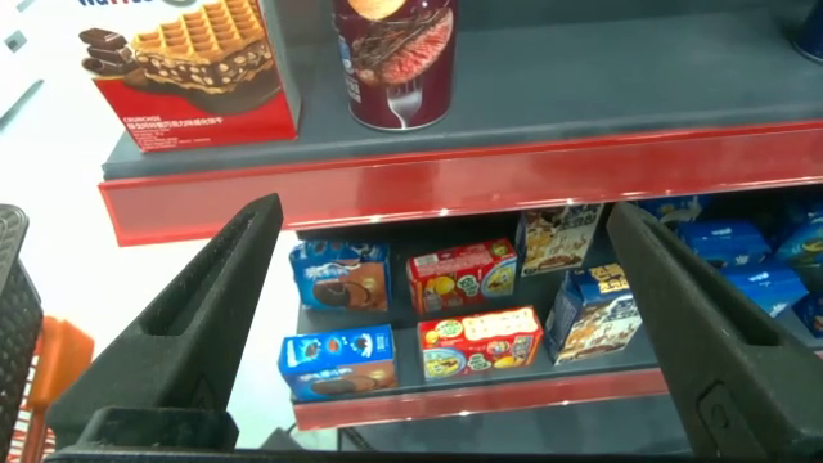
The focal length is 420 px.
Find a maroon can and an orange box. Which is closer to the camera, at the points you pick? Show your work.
Maroon can: pixel (399, 32), depth ≈ 20.6 cm
Orange box: pixel (476, 342), depth ≈ 47.6 cm
Compare the depths: 20.6 < 47.6
Answer: maroon can
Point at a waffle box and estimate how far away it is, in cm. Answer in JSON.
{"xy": [181, 58], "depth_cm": 20.3}
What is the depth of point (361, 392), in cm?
51.1
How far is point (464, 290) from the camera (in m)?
0.560
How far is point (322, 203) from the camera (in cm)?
24.5
